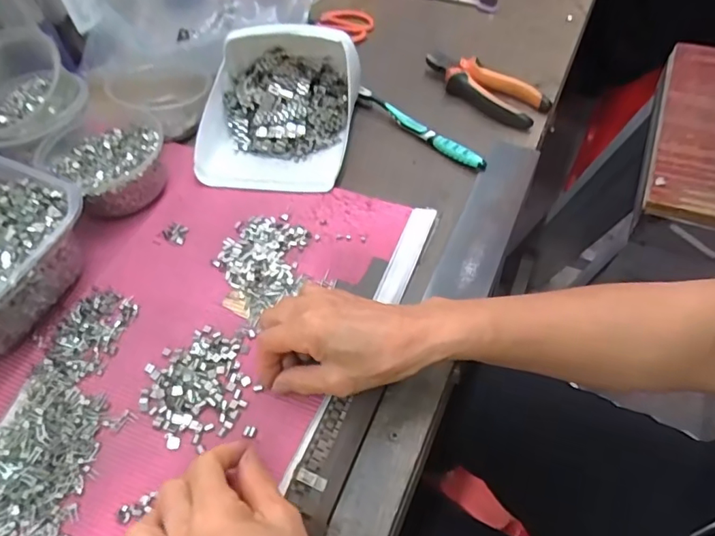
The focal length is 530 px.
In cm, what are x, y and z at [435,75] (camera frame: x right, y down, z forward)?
(9.1, -22.5, 61.6)

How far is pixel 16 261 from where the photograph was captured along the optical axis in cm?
40.2

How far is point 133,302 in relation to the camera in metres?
0.450

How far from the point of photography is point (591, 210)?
0.904 m

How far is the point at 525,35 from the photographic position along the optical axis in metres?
0.677

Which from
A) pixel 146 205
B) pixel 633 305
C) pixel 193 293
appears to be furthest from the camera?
pixel 146 205

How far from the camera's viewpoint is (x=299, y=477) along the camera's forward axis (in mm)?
349

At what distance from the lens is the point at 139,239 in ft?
1.620

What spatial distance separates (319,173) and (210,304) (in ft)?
0.556

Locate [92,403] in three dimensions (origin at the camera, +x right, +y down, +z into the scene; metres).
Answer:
(-0.201, 0.103, 0.399)

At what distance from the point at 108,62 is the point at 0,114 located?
0.446 ft

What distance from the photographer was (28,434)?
0.377 m

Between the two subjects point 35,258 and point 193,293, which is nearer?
point 35,258

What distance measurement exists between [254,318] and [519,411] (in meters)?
0.300

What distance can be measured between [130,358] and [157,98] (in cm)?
32.0

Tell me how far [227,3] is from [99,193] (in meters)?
0.371

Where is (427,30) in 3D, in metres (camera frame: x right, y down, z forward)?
(0.088, -0.299, 0.663)

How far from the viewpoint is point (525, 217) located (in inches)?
53.25

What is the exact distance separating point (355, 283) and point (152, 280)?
0.181 meters

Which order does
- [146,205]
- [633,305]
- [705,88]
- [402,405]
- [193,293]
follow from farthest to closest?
[705,88] → [146,205] → [193,293] → [402,405] → [633,305]

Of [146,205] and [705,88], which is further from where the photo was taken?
[705,88]

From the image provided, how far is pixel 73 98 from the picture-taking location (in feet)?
1.717

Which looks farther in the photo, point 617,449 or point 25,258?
point 617,449
